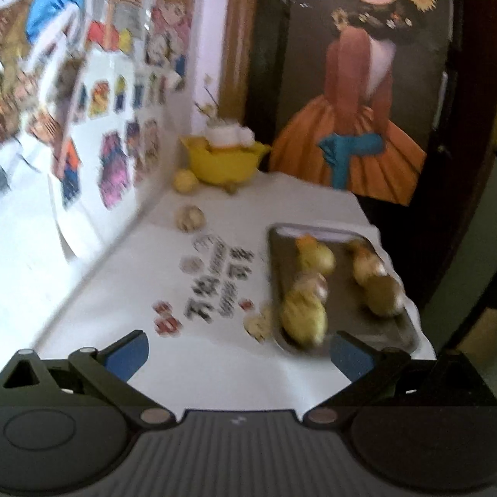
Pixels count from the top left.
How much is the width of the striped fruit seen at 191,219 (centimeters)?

Probably around 5.3 centimeters.

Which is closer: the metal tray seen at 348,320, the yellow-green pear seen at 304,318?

That's the yellow-green pear.

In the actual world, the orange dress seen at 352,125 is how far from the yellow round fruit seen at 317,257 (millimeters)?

Around 734 millimeters.

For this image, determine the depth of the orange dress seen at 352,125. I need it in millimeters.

Looks like 869 millimeters.

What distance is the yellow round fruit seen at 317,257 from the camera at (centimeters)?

About 39.9 centimeters from the camera.

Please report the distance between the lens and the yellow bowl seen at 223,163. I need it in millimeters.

About 620 millimeters from the camera.

